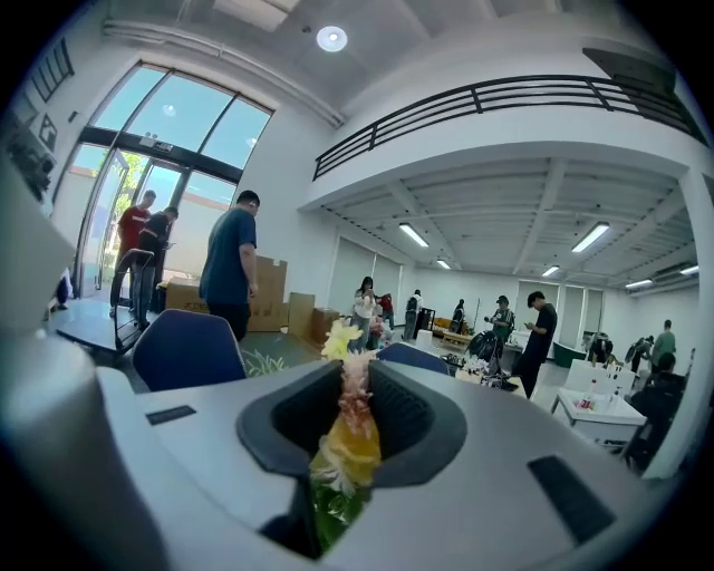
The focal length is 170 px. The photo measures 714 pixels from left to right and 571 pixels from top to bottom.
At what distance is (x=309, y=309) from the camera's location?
11.898 ft

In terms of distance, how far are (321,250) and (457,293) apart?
452.4cm

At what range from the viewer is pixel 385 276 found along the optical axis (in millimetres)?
5660

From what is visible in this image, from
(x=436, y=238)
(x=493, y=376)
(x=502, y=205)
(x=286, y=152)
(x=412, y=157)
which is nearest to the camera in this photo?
(x=493, y=376)

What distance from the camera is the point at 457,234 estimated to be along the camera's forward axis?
3418 millimetres

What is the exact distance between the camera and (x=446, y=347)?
4.115m

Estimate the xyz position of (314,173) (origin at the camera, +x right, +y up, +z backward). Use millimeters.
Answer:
(-906, 2424, -3327)

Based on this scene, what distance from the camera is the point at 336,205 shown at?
342.0 centimetres

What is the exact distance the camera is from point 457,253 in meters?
4.621

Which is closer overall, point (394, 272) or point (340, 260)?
point (340, 260)

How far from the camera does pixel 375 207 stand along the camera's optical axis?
125.79 inches

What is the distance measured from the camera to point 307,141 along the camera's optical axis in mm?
3053

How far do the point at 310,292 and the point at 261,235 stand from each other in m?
1.589

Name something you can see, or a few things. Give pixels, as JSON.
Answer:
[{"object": "flowers", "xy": [349, 439]}]

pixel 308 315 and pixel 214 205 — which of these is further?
pixel 308 315

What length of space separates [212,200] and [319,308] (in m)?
3.141

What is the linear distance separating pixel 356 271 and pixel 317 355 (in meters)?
2.706

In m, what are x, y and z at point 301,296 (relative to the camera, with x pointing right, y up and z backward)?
(-1.133, -0.305, -3.505)
